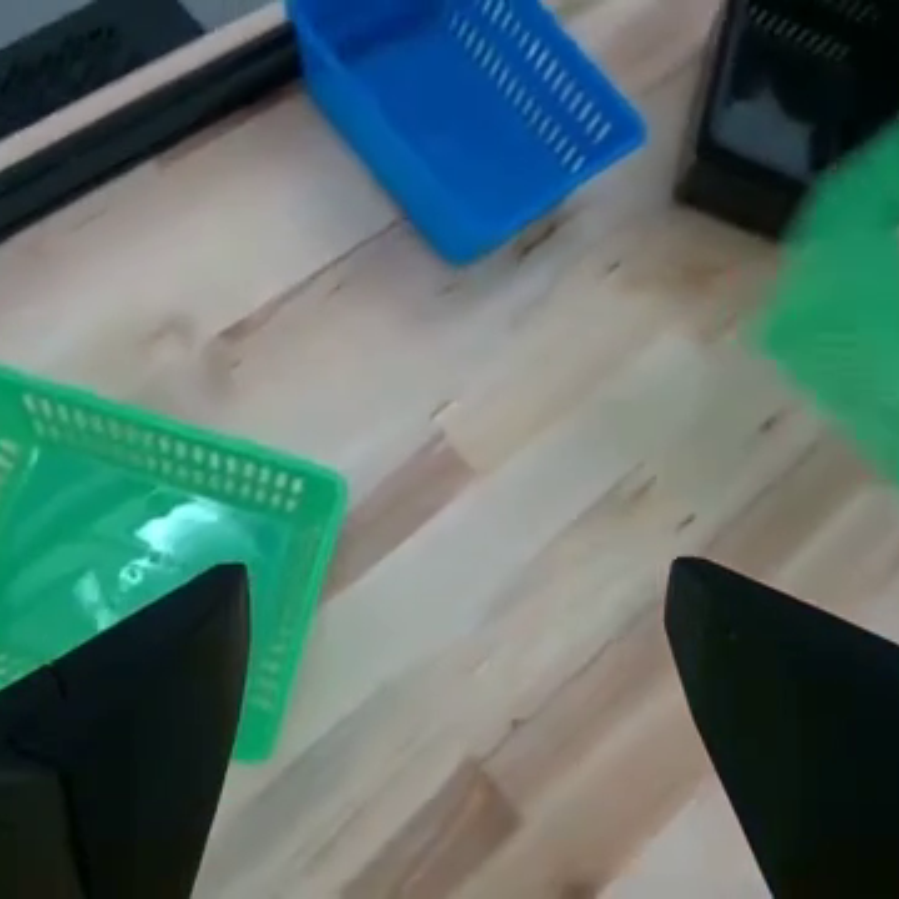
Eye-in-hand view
In the gripper's own frame, what is the left/right and up/down move toward the blue basket @ column 473, row 108?
Jog 0.037 metres to the right and 0.085 metres up.
remaining end effector advance to the green basket @ column 86, row 500?
0.233 metres along the approach axis.
Which way is the green basket @ column 86, row 500 from the gripper, left or right?
Left, judging by the image.
how far is the blue basket @ column 473, row 108 in front of gripper along the direction its pointing
Around 0.387 metres forward.
